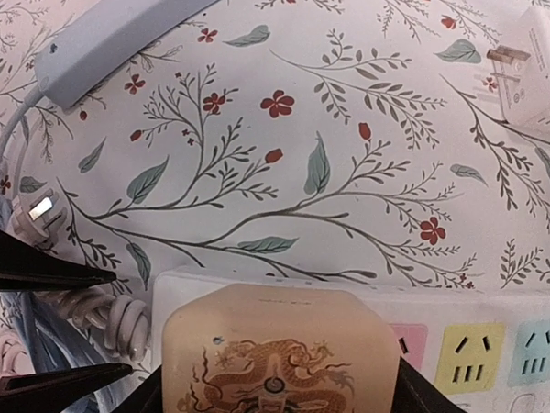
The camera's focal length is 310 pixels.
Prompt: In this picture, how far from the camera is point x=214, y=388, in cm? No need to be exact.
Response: 6 centimetres or so.

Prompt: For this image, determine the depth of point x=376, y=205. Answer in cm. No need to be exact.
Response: Around 15 centimetres.

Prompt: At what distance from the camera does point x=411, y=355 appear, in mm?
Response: It's roughly 112 millimetres from the lens.

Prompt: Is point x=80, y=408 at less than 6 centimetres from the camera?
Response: no

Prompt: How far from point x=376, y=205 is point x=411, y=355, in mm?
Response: 74 millimetres or so.

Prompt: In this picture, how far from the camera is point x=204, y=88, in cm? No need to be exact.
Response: 17 centimetres or so.

